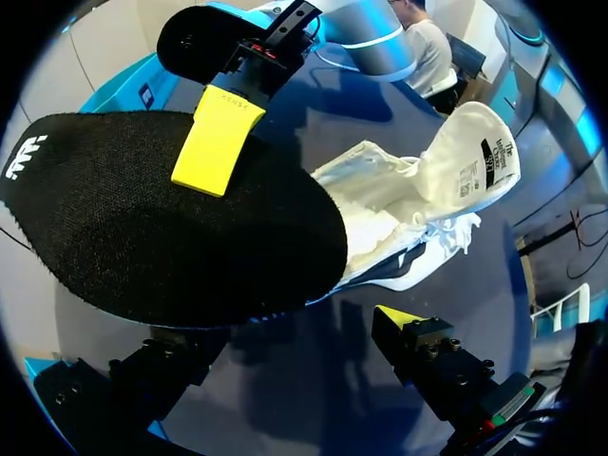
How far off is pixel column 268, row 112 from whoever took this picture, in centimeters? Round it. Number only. 30
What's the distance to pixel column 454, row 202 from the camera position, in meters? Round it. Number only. 0.11
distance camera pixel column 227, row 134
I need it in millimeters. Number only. 62
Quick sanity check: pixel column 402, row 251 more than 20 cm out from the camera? no
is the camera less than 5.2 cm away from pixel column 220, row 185 no
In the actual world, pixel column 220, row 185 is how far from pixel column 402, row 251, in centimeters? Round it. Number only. 13
